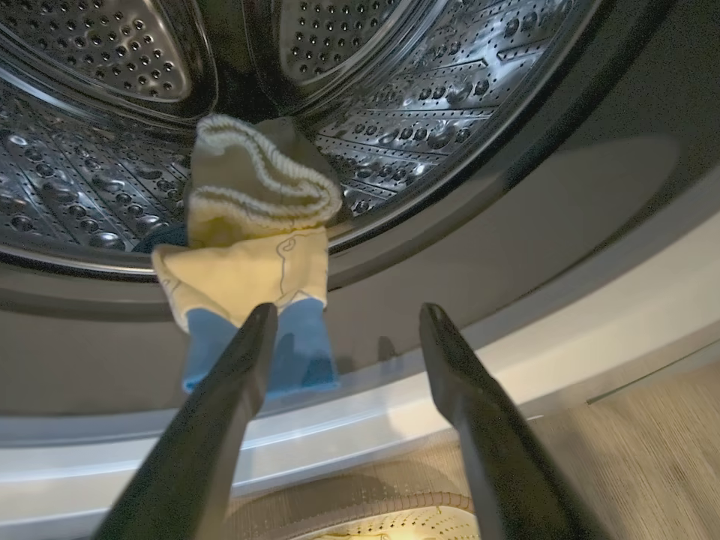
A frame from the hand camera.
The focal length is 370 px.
depth margin the point at (x=57, y=380) over the point at (x=614, y=40) ... 0.026 metres
the point at (x=614, y=40) to the point at (x=490, y=415) dist ... 0.130 metres
farther target (the point at (x=330, y=318), the point at (x=490, y=415)) ... the point at (x=330, y=318)
the grey lip at (x=22, y=361) depth estimate ... 0.142 metres
closer to camera (the point at (x=126, y=415) vs the point at (x=660, y=217)) ... the point at (x=660, y=217)
